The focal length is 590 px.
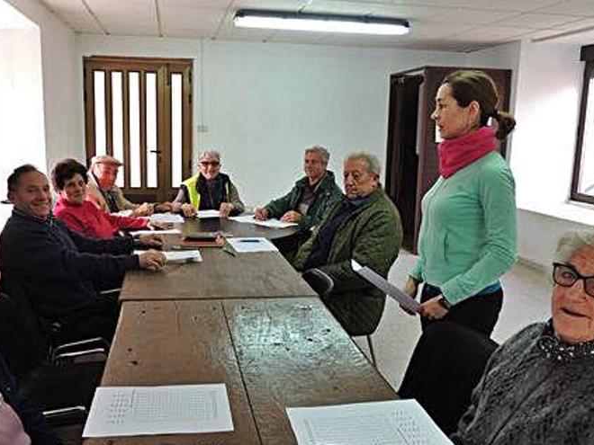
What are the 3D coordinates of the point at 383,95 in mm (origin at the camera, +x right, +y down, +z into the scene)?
(1084, -1591, 7535)

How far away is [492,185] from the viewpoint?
79.8 inches

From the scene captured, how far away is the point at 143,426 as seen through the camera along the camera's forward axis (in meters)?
1.25

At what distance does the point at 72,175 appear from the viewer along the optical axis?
126 inches

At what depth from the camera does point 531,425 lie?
129 cm

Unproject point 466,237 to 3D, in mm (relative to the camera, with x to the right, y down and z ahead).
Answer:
(591, 53, 2117)

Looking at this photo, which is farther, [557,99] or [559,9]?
[557,99]

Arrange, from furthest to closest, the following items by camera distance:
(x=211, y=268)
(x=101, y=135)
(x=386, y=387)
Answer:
(x=101, y=135) → (x=211, y=268) → (x=386, y=387)

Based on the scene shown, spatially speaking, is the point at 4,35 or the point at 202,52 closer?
the point at 4,35

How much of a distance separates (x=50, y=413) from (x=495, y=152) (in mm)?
1700

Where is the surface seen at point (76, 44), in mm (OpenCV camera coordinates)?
(-2494, -2021, 6610)

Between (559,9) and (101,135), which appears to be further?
(101,135)

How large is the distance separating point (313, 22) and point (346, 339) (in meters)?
4.32

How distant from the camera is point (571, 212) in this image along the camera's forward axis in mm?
6110

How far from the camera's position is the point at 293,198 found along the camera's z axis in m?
4.46

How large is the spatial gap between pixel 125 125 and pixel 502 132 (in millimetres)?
5570

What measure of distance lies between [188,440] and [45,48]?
15.6 feet

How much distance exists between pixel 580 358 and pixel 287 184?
20.6 feet

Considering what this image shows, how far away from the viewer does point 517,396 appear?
138cm

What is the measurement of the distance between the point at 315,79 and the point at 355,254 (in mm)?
4809

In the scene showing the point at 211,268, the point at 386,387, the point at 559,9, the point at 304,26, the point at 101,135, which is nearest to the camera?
the point at 386,387

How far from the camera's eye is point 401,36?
6.41m

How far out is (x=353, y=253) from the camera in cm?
294
